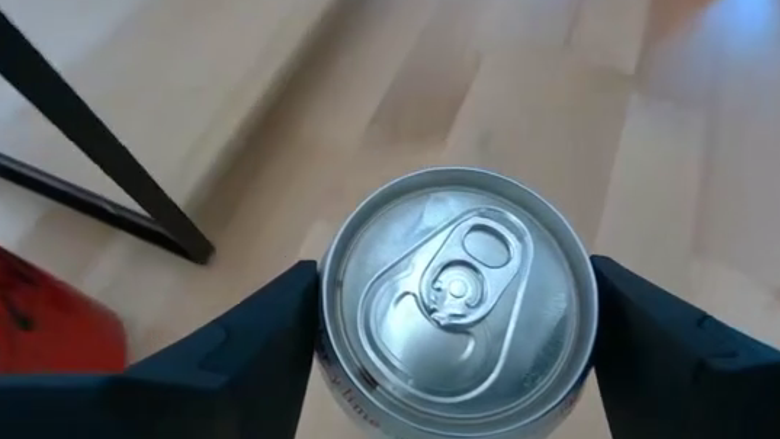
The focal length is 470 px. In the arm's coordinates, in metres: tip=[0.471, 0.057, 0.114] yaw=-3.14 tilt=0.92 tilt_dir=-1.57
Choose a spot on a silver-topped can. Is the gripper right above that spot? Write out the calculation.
Silver-topped can: pixel (456, 292)
Spot straight below the gripper: (426, 280)
Gap right in the picture ≈ 0.004 m
Gap up in the picture ≈ -0.010 m
Picture right, in the arm's axes = (cos(yaw), sin(yaw)) = (cos(-3.14), sin(-3.14)) = (-1.000, -0.002)
Picture up, in the arm's axes = (-sin(yaw), cos(yaw)) = (0.002, -1.000)
Move = gap right × picture right + gap up × picture up = 0.004 × (-1.000, -0.002) + (-0.010) × (0.002, -1.000) = (-0.004, 0.010) m
Target = tip + move = (0.471, 0.057) + (-0.004, 0.010) = (0.467, 0.067) m
Length of the move = √((-0.004)² + 0.010²) = 0.011 m
Lined up (within 0.02 m)? 0.011 < 0.02, so yes
